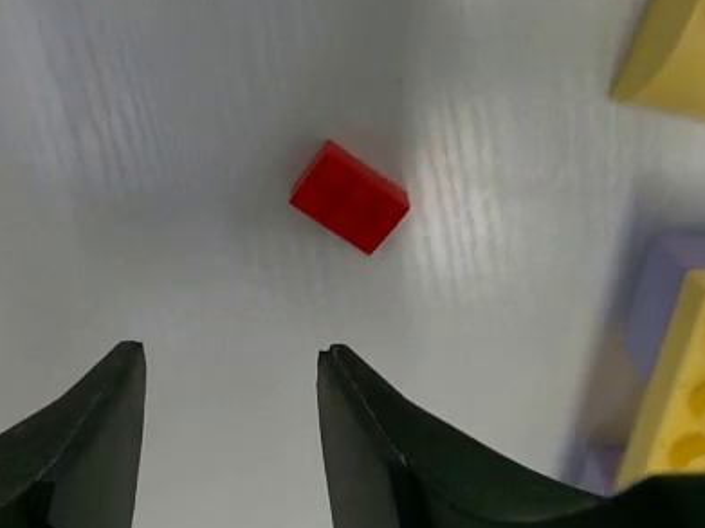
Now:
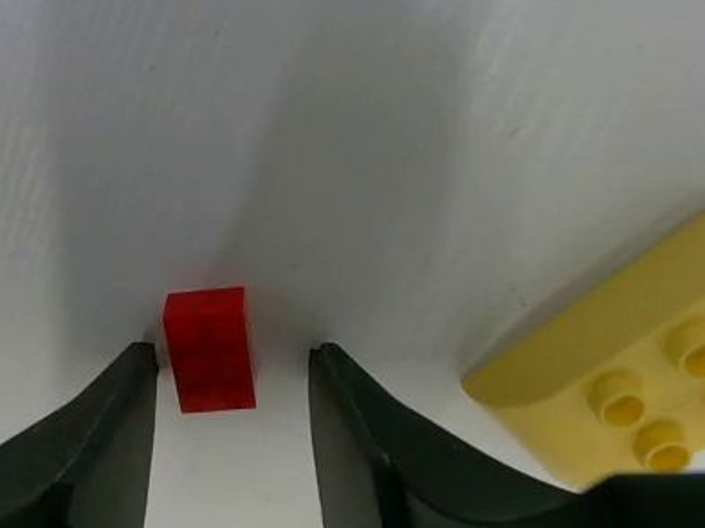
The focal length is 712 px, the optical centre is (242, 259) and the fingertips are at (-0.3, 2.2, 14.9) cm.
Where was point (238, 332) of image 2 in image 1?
[379, 191]
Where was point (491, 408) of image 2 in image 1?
[636, 104]
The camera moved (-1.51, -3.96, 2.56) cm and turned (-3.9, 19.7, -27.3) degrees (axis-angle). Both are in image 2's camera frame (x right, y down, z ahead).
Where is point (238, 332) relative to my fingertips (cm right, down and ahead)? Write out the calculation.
Same point in image 1: (379, 191)
Lens distortion: small
Corrected for the turn = (379, 191) rotated by (3.9, -19.7, 27.3) degrees = (168, 157)
Disparity in y = 157 − 332 = -175 px
Pixels from centre = 157 − 259 = -102 px
Depth = (focal length × move down − pixels from centre × move ahead) ÷ disparity = (712 × (-3.96) − (-102) × 2.56) ÷ (-175) = (-2819.52 − (-261.12)) ÷ (-175) = -2558.4 ÷ (-175) = 14.6 cm
Right of the camera = (x − centre x) × depth ÷ focal length = (238 − 242) × 14.6 ÷ 712 = -0.1 cm
Down from the camera = (y − centre y) × depth ÷ focal length = (332 − 259) × 14.6 ÷ 712 = 1.5 cm
Offset = (right, down, depth) − fingertips = (-0.1, 1.5, 14.6) − (-0.3, 2.2, 14.9) = (0.2, -0.7, -0.3) cm
Between the fingers? yes
